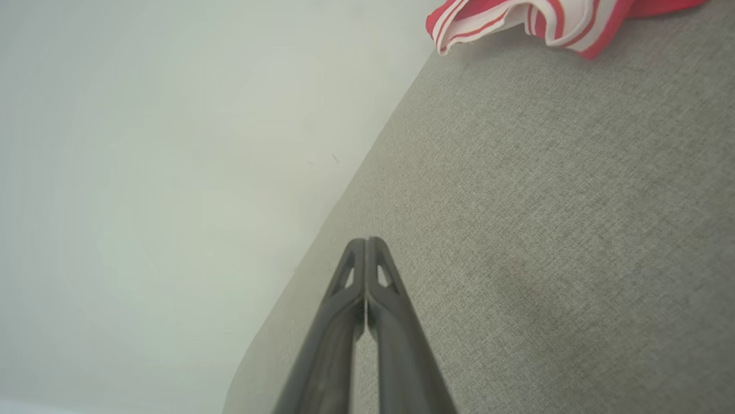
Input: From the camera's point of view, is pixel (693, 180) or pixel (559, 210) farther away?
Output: pixel (559, 210)
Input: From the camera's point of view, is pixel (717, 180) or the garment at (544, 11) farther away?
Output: the garment at (544, 11)
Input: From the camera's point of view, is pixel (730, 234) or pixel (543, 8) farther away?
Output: pixel (543, 8)
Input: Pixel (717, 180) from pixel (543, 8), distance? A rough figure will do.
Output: 5 inches
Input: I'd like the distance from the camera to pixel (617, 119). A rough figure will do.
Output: 6 inches
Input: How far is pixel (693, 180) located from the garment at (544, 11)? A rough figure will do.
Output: 5 inches
